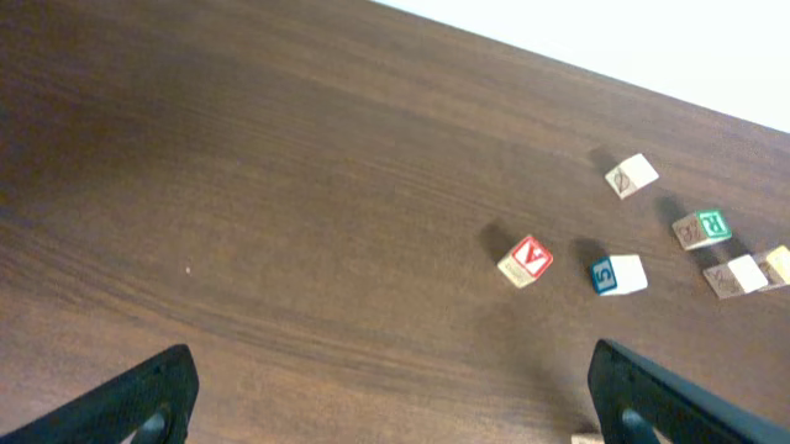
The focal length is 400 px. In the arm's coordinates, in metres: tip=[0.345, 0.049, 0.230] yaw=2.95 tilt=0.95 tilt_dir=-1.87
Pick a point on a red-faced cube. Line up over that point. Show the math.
Red-faced cube: pixel (525, 263)
Where the gripper would land: (343, 412)
Error right in the image ≈ 0.148 m
Error up in the image ≈ 0.118 m
Image right, in the arm's axes = (cos(yaw), sin(yaw)) = (cos(2.95), sin(2.95)) = (-0.982, 0.190)
Image up, in the arm's axes = (-sin(yaw), cos(yaw)) = (-0.190, -0.982)
Move = error right × image right + error up × image up = 0.148 × (-0.982, 0.190) + 0.118 × (-0.190, -0.982) = (-0.168, -0.088) m
Target = tip + move = (0.345, 0.049) + (-0.168, -0.088) = (0.177, -0.039) m
Length of the move = √((-0.168)² + (-0.088)²) = 0.190 m
Lined up already (within 0.02 m)? 0.190 ≥ 0.02, so no
